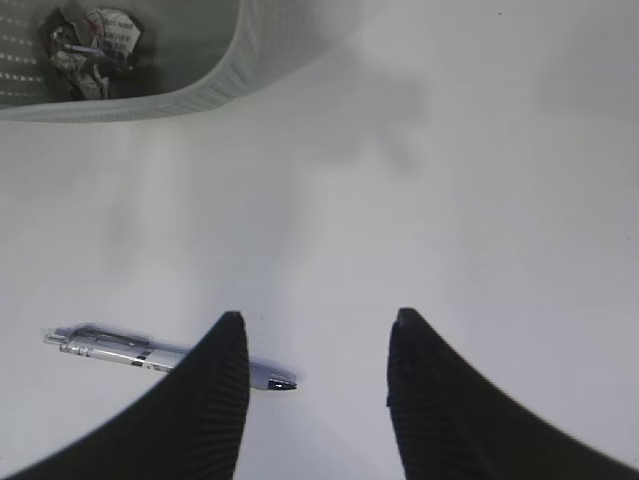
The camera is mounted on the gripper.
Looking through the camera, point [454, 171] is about 28.0 centimeters away.
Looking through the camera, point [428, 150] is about 28.0 centimeters away.
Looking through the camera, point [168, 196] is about 28.9 centimeters away.
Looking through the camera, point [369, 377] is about 28.7 centimeters away.
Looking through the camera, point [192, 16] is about 28.1 centimeters away.
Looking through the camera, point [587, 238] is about 27.8 centimeters away.
